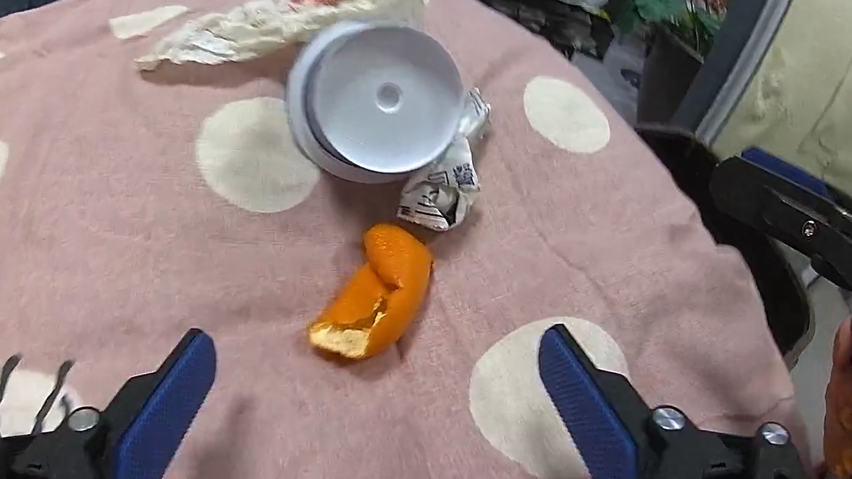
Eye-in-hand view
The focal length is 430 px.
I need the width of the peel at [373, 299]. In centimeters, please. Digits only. 3.3
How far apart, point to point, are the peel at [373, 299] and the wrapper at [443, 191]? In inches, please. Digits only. 2.6
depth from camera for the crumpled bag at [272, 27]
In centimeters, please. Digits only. 23.0
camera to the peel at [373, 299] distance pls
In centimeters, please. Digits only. 17.1
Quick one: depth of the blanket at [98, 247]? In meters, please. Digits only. 0.158
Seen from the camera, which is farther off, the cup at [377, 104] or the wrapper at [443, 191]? wrapper
